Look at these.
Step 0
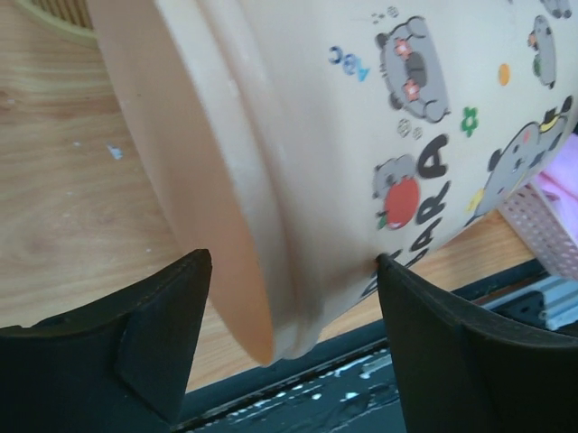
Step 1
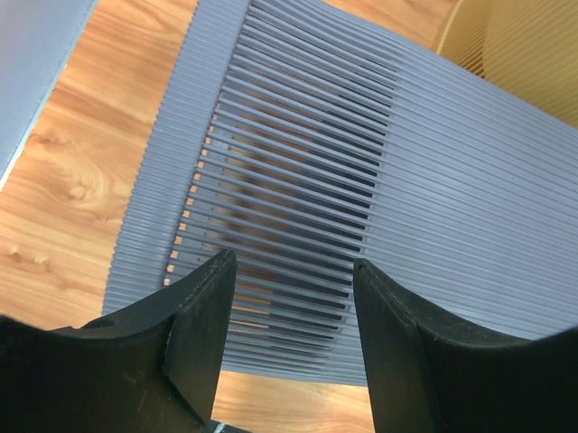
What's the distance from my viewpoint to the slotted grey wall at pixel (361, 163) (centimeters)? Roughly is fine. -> 17 centimeters
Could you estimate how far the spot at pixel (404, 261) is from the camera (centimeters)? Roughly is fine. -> 16 centimeters
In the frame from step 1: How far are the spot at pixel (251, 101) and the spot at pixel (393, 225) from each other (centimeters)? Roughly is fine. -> 9 centimeters
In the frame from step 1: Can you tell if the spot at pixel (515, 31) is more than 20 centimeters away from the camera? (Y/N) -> Y
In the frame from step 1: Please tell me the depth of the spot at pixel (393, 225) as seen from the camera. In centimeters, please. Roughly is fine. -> 16 centimeters
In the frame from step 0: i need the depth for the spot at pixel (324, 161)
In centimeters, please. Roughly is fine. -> 11 centimeters
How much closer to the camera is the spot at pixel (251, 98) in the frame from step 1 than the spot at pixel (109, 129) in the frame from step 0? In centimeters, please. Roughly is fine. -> 13 centimeters
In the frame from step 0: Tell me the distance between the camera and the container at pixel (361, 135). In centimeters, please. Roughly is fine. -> 12 centimeters
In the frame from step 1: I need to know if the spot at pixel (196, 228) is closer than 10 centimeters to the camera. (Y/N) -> N
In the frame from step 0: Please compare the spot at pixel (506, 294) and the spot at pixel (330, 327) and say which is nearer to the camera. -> The spot at pixel (330, 327)
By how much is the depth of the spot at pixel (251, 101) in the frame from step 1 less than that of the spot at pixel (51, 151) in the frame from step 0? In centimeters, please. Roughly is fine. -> 11 centimeters
